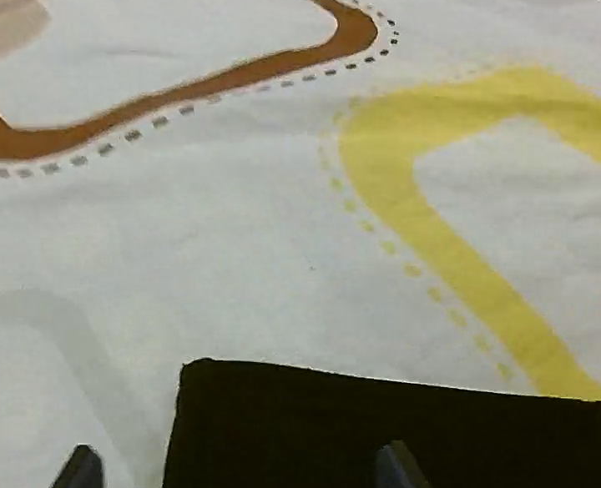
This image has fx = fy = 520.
Say whether the point at 313,27 is located less than 200 millimeters from the camera that shot this. No
Locate the sheet and estimate the distance from the camera (mm). 156,242, 183 millimeters
Tell me if the point at 433,170 is beyond 100 millimeters from the camera. Yes
